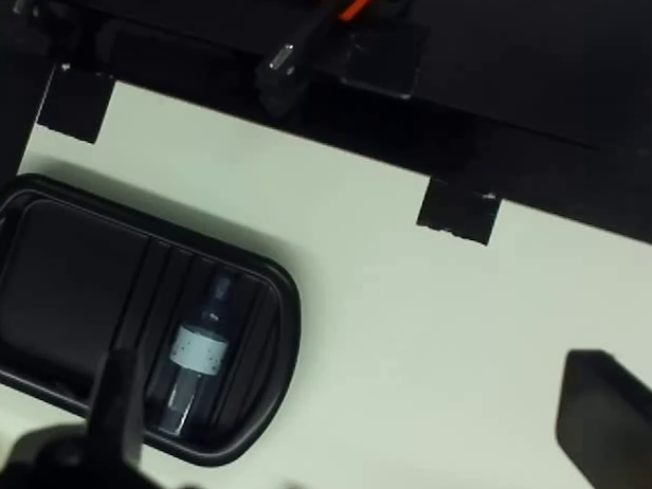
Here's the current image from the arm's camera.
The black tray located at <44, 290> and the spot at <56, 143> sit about 11.3 cm from each other.
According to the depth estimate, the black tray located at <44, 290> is 56.7 cm from the camera.
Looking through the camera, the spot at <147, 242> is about 56.5 cm away.
